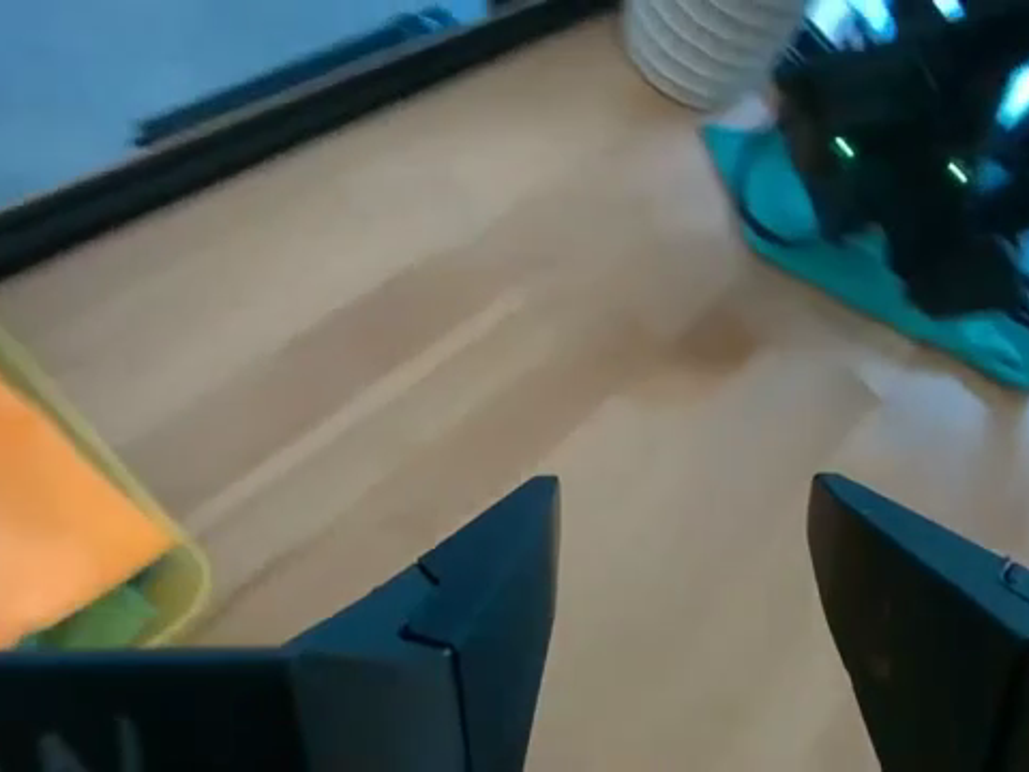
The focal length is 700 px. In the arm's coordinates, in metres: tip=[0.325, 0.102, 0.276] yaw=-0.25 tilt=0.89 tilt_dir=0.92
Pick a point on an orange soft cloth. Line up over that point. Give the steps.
Orange soft cloth: at (18, 505)
Going straight down, the gripper lands at: (388, 659)
Gap right in the picture ≈ -0.147 m
Gap up in the picture ≈ 0.043 m
Picture right, in the arm's axes = (cos(yaw), sin(yaw)) = (cos(-0.25), sin(-0.25)) = (0.969, -0.247)
Picture up, in the arm's axes = (-sin(yaw), cos(yaw)) = (0.247, 0.969)
Move = gap right · picture right + gap up · picture up = -0.147 · (0.969, -0.247) + 0.043 · (0.247, 0.969) = (-0.132, 0.078) m
New position = tip + move = (0.325, 0.102) + (-0.132, 0.078) = (0.193, 0.180) m
Length of the move = √((-0.132)² + 0.078²) = 0.153 m
Lined up before moving (within 0.02 m)? 0.153 ≥ 0.02, so no
